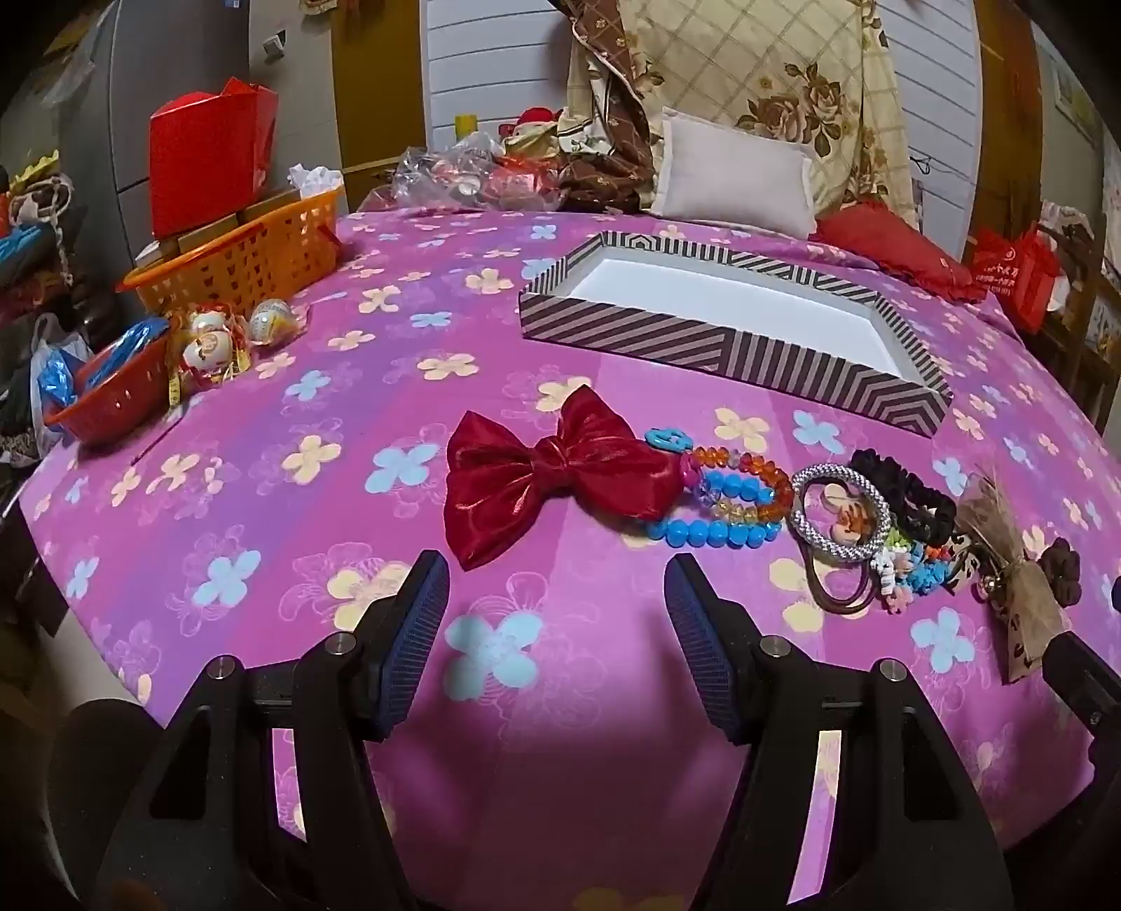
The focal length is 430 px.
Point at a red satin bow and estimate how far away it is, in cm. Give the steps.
Location: (499, 482)
Edge pixels: (448, 495), (646, 443)
Apparent size = sqrt((646 - 448)^2 + (495 - 443)^2) = 205 px
True size: about 9.0 cm
Depth = focal length * true size / apparent size = 430 * 9.0 / 205 = 18.9 cm
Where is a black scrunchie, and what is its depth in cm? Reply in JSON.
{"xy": [893, 478], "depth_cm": 17.6}
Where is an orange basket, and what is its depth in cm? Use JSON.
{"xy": [270, 257], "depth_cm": 39.1}
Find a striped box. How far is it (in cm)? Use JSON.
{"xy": [811, 374], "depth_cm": 24.2}
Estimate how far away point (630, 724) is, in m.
0.12
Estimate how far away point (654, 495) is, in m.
0.17
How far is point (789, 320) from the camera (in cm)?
34.8
